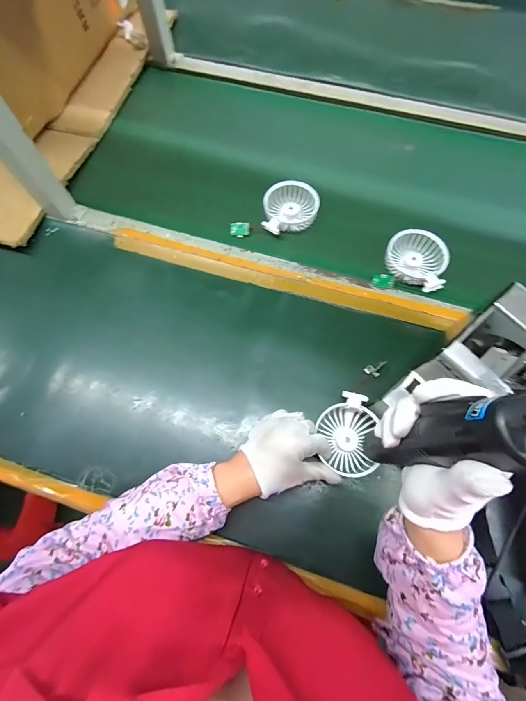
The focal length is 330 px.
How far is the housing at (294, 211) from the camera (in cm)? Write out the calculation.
Edges: (262, 206), (319, 206)
Actual size ≈ 9.9 cm
Apparent size = 319 − 262 = 57 px
Depth = focal length × actual size ÷ apparent size = 330 × 9.9 ÷ 57 = 57.3 cm
